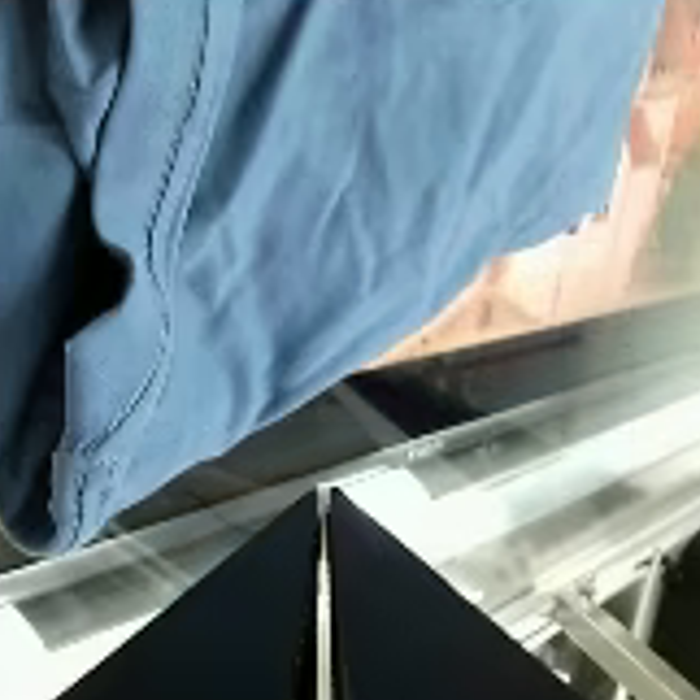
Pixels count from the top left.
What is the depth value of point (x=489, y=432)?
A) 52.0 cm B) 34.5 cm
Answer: A
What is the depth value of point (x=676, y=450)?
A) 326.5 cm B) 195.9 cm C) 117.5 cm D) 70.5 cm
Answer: D
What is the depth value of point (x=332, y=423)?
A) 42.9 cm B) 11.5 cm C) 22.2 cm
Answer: A
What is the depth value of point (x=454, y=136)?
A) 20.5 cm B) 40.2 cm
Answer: B
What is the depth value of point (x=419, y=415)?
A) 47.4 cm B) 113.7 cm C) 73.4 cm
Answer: A
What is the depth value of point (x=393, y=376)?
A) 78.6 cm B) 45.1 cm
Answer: B
